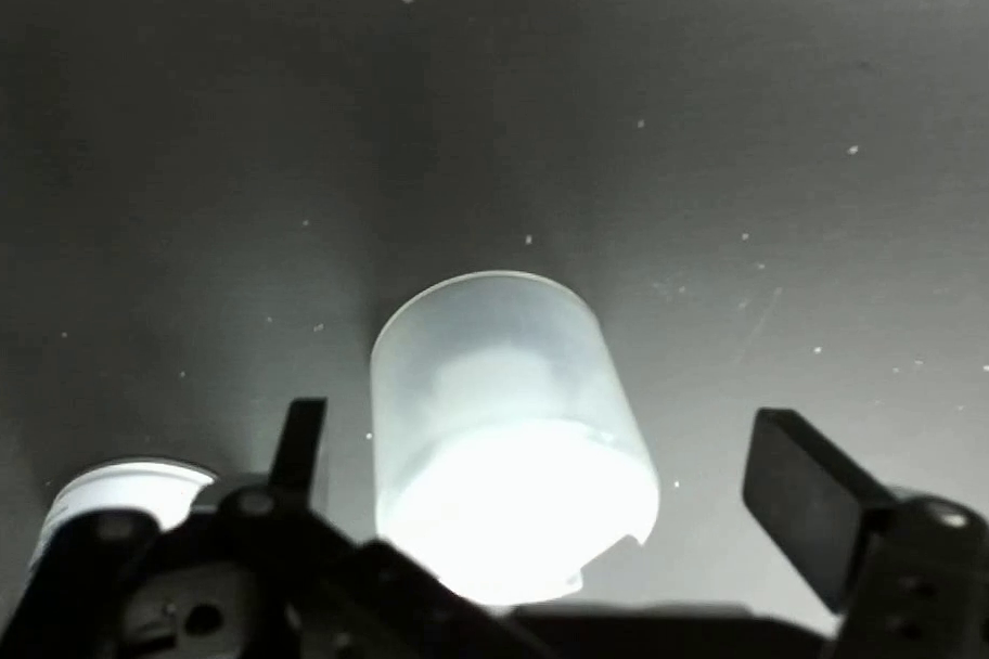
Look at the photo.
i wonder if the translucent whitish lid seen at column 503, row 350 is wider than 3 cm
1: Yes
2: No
1: Yes

